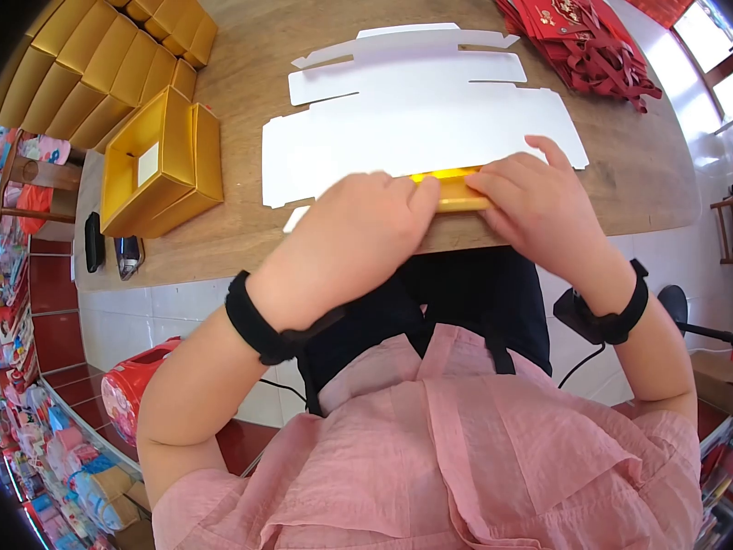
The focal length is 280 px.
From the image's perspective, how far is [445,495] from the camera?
156 millimetres

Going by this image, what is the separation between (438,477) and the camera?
170mm

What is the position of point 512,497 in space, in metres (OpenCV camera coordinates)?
(0.105, 0.164, 0.137)

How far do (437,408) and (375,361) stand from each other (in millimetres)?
123

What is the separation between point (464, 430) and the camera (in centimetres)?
20.7

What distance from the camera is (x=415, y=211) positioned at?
0.180 metres

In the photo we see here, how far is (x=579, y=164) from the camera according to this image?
223 mm

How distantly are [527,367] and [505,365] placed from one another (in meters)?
0.050

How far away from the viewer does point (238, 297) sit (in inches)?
6.70

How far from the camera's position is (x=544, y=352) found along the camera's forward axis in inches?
15.84

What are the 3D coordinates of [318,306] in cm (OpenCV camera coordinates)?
(-3.1, 2.1, 18.0)

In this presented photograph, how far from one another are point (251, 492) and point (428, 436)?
6.21 inches

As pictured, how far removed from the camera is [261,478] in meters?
0.178

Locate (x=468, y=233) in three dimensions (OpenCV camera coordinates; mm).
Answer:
(96, -39, 253)

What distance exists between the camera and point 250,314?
164 millimetres
